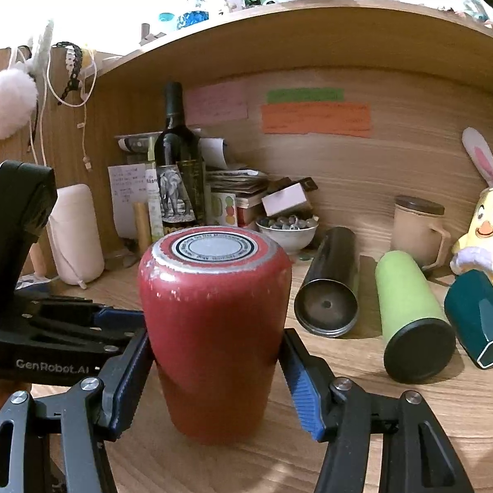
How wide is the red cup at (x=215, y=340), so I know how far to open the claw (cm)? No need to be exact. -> 6 centimeters.
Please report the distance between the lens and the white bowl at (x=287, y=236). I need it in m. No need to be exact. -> 0.39 meters.
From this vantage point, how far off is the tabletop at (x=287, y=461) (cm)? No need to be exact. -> 12 centimeters.
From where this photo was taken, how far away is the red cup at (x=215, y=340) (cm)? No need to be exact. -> 8 centimeters.
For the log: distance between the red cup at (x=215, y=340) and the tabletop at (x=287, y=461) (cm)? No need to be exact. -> 11 centimeters.
